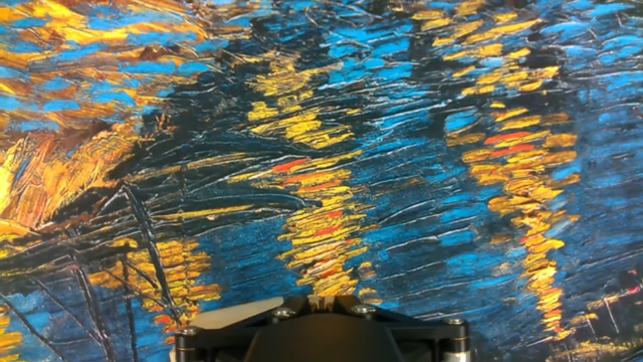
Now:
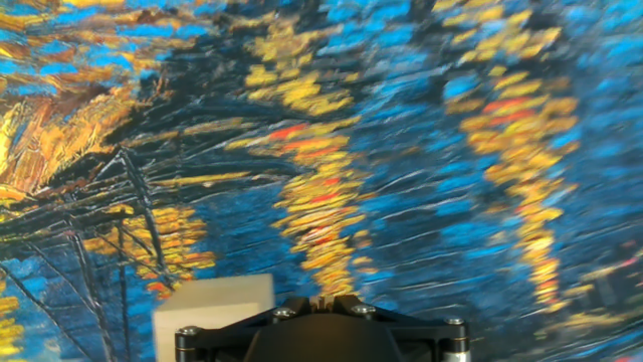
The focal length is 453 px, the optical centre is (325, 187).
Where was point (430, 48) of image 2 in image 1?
[429, 85]
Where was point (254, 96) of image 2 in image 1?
[256, 131]
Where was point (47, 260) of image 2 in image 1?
[51, 295]
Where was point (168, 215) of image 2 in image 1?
[172, 249]
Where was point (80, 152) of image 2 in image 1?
[83, 187]
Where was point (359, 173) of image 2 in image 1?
[361, 205]
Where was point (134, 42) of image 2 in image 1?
[136, 79]
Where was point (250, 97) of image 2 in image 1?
[252, 132]
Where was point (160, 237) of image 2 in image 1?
[164, 270]
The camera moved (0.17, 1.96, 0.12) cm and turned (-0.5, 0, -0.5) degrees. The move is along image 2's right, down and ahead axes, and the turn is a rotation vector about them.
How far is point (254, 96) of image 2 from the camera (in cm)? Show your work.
Match in image 1: (256, 131)
Lens distortion: small
Corrected for the turn = (256, 131) rotated by (0.5, 0, 0.5) degrees = (256, 126)
Shift in y = 126 - 96 = 30 px
Pixels from centre = 126 - 187 = -61 px
Depth = (focal length * move down - pixels from centre * move ahead) / shift = (453 * 1.96 - (-61) * 0.12) / 30 = (887.88 - (-7.32)) / 30 = 895.2 / 30 = 29.8 cm
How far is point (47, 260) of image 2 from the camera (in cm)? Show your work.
Match in image 1: (51, 295)
Lens distortion: small
Corrected for the turn = (51, 295) rotated by (0.5, 0, 0.5) degrees = (51, 288)
Shift in y = 288 - 260 = 28 px
Pixels from centre = 288 - 187 = 101 px
Depth = (focal length * move down - pixels from centre * move ahead) / shift = (453 * 1.96 - 101 * 0.12) / 28 = (887.88 - 12.12) / 28 = 875.76 / 28 = 31.3 cm
